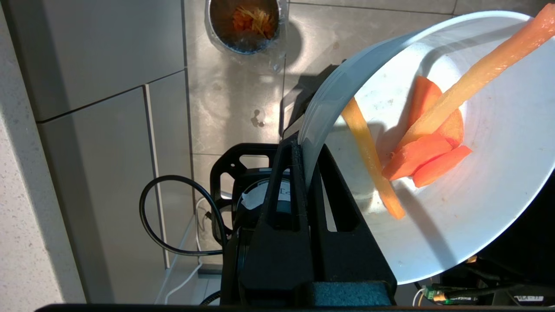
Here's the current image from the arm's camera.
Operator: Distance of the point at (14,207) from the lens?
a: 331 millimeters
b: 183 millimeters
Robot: a: 331 millimeters
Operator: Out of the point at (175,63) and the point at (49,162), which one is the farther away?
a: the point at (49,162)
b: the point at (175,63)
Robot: b: the point at (175,63)
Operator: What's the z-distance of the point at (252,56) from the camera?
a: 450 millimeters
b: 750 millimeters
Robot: b: 750 millimeters
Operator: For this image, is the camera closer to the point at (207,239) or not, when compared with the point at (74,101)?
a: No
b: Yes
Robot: a: No
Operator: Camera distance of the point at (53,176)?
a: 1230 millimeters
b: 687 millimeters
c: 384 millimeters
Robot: c: 384 millimeters
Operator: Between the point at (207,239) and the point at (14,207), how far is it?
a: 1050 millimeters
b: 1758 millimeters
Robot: a: 1050 millimeters
